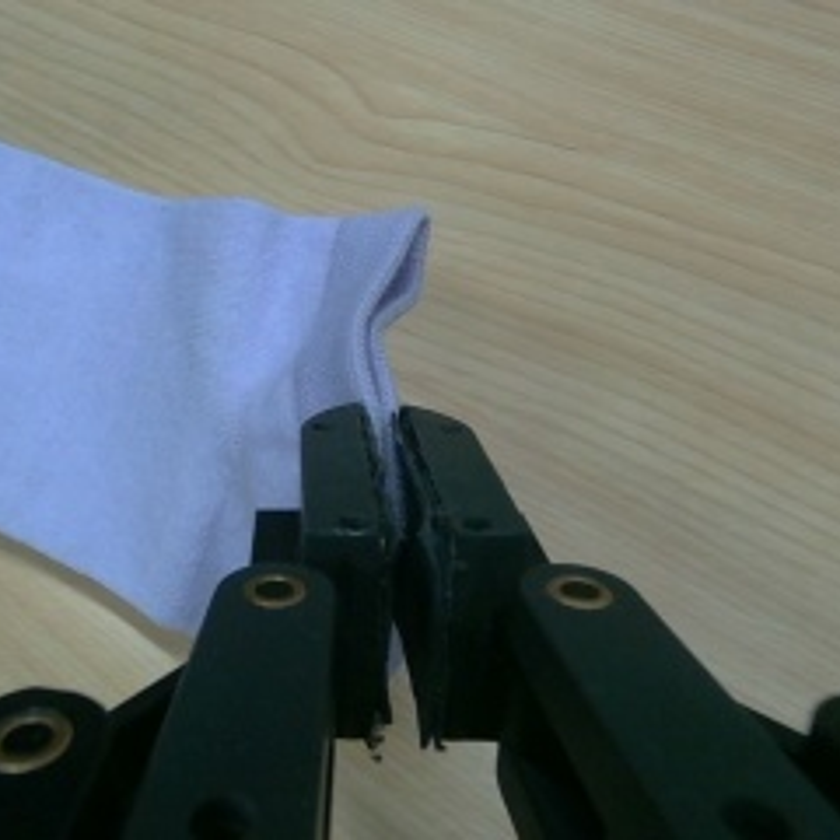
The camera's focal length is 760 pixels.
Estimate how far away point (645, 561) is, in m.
0.155
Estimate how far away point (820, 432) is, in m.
0.165
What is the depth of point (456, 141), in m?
0.217
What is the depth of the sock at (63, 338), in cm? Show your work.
Real span ~ 9.0 cm
Edges: (29, 543), (91, 177)
Span in the image = sqrt((91 - 29)**2 + (543 - 177)**2) = 371 px
Depth = focal length * real span / span in the image = 760 * 9.0 / 371 = 18.4 cm
